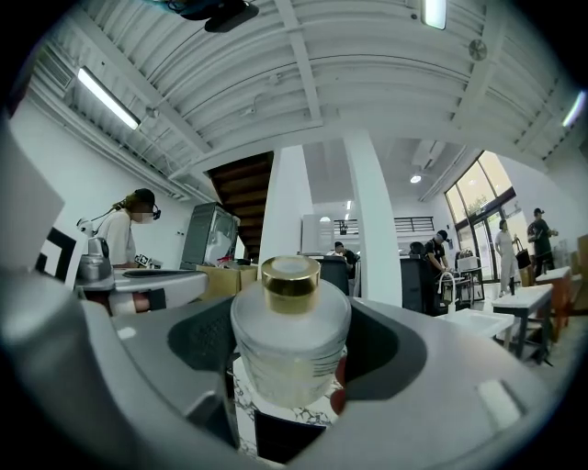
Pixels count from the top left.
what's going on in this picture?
a fisheye view from a gripper holding a clear container with a shiny gold top, in a white workshop-like room with several people working in the background.
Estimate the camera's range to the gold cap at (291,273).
It's roughly 6 centimeters from the lens.
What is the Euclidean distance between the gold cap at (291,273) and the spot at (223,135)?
Straight line: 228 centimeters.
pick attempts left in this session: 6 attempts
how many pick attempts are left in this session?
there are 6 attempts left.
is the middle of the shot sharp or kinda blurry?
it's a bit soft and blurry, even near the middle.
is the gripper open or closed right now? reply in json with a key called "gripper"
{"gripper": "closed"}
